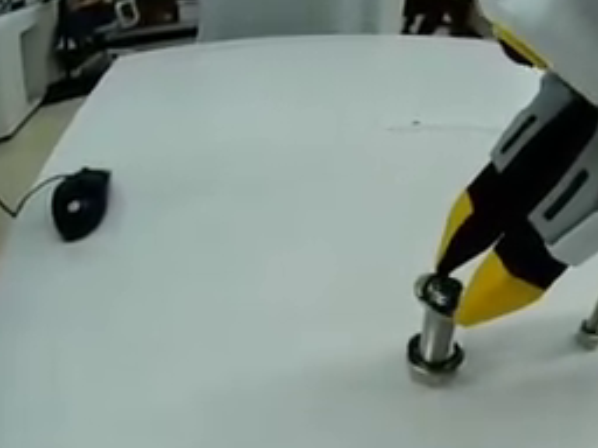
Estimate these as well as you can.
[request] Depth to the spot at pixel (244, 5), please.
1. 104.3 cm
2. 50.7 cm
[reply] 1
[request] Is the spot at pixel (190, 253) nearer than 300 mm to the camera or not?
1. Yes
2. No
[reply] 2
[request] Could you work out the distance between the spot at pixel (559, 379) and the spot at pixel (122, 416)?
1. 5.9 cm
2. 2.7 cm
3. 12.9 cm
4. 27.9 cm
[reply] 4
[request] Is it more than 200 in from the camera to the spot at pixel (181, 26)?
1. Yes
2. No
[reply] 2
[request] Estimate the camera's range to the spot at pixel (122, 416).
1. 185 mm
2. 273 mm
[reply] 2
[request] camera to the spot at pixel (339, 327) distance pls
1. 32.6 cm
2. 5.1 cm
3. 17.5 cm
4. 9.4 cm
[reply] 1
